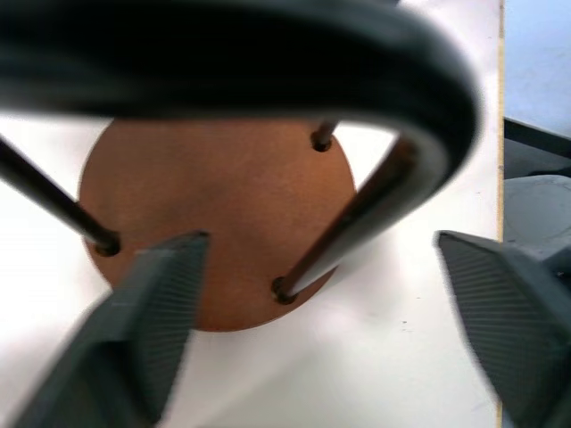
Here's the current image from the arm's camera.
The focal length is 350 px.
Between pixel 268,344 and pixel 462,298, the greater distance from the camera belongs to pixel 268,344.
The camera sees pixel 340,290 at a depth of 13.9 cm.
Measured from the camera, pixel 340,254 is 7.1 cm away.
